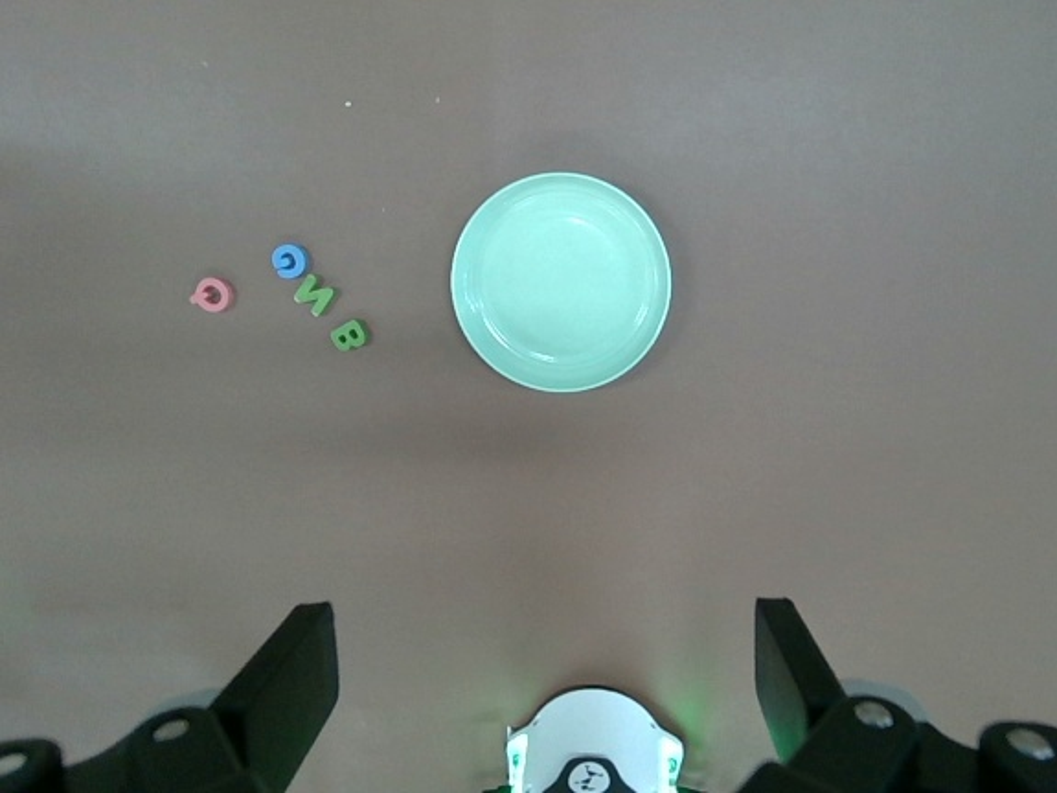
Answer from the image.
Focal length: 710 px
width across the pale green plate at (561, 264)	19.8cm
